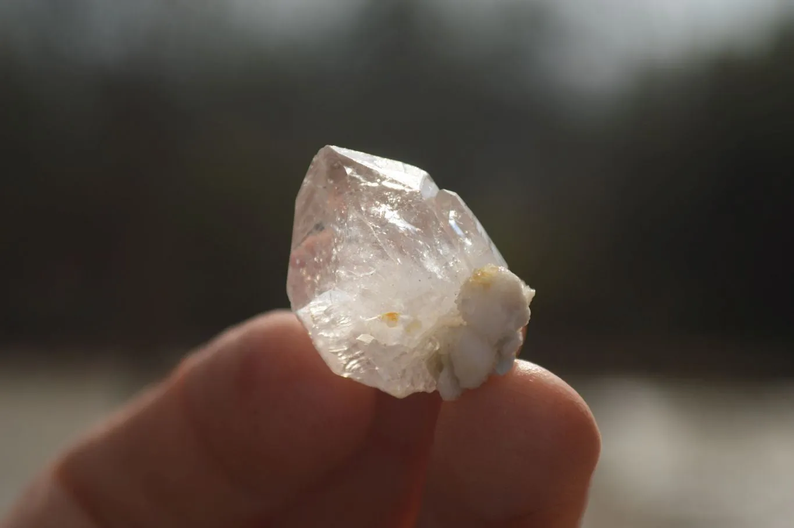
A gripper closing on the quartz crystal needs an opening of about 2 cm.
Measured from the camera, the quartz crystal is 8 cm away.
